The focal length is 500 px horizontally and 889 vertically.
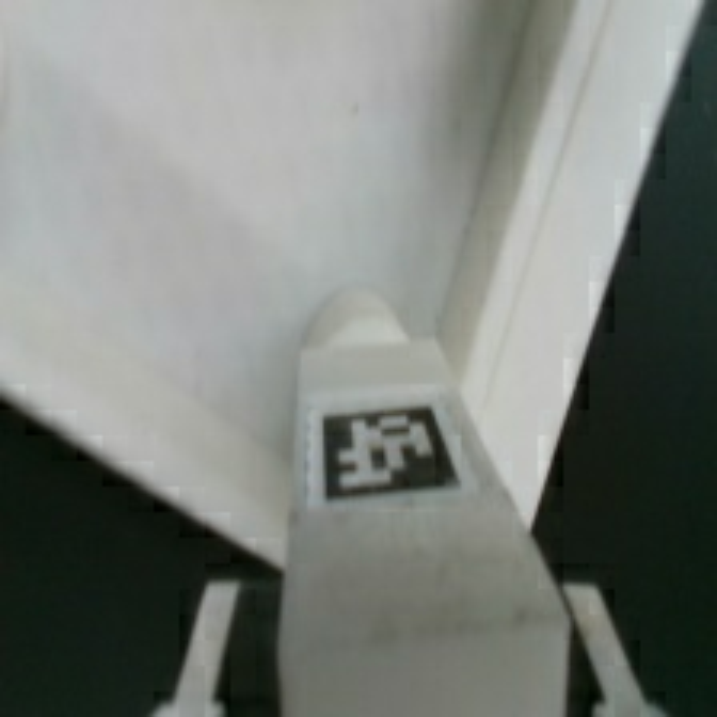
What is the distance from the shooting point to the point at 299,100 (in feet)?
0.455

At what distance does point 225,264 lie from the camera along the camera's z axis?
142 millimetres

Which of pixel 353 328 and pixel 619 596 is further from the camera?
pixel 619 596

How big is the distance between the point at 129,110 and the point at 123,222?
1.7 centimetres

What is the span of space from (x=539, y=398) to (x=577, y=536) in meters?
0.055

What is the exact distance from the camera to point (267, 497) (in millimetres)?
132

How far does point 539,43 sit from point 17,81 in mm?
136

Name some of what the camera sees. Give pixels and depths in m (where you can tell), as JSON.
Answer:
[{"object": "tabletop", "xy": [193, 257], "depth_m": 0.140}, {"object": "post", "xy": [385, 481]}]

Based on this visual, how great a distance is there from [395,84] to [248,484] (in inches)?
2.90

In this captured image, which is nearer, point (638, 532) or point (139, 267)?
point (139, 267)

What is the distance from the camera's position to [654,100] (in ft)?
0.408

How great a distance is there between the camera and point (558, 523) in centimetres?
17.0

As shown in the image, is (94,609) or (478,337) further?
(94,609)

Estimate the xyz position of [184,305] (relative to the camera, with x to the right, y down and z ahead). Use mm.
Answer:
(-50, -7, 141)

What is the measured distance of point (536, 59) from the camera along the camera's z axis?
138 mm

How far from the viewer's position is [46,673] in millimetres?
150

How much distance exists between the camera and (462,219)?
0.492 ft

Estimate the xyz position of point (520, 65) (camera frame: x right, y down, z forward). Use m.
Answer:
(0.045, -0.046, 0.146)
